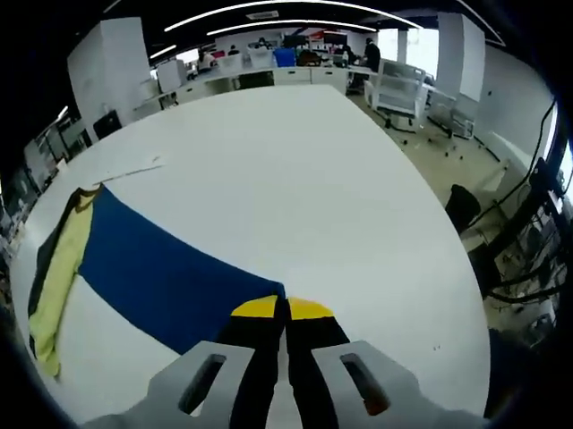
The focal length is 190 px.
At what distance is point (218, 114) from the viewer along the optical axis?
0.477 meters

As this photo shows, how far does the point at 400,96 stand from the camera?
4.120ft

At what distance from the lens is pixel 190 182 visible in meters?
0.257

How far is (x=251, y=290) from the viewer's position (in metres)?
0.142

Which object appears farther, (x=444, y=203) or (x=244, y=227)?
(x=444, y=203)

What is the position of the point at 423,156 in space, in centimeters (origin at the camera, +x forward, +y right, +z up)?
(163.5, 159.6, 65.8)

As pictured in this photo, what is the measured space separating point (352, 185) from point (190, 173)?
9.55 inches

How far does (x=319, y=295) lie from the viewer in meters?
0.140

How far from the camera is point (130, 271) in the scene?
15.7cm

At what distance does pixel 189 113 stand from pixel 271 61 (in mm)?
1766

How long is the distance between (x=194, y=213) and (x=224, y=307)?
0.414 feet

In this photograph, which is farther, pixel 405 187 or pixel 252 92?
pixel 252 92

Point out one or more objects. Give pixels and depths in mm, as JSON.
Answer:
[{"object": "blue sleeve", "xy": [161, 268], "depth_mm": 160}]

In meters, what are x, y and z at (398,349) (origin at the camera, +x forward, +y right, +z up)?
(0.098, 0.090, -0.105)

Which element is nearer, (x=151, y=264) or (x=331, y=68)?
(x=151, y=264)

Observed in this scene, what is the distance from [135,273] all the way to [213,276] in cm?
10.2

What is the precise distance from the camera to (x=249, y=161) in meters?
0.279

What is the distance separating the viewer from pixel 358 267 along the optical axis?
0.501ft
